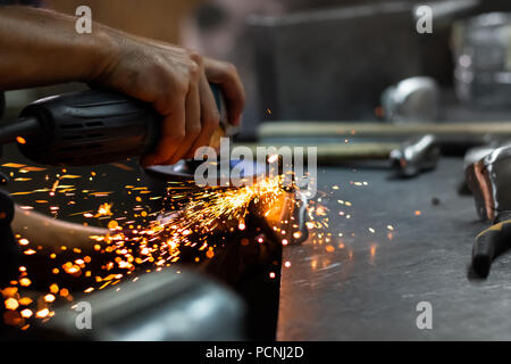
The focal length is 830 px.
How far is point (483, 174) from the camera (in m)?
0.832
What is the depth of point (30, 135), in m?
0.690
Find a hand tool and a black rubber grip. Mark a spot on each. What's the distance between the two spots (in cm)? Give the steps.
Hand tool: pixel (394, 152), depth ≈ 111.2 cm
Black rubber grip: pixel (90, 129), depth ≈ 72.6 cm
Offset across the image ≈ 33.1 cm
Depth offset = 111.2 - 72.6 = 38.6 cm
Distance = √(offset across the image² + depth offset²) = √(33.1² + 38.6²) = 50.8 cm
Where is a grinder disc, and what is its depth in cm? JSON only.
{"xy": [192, 165], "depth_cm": 90.3}
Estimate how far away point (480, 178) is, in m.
0.835
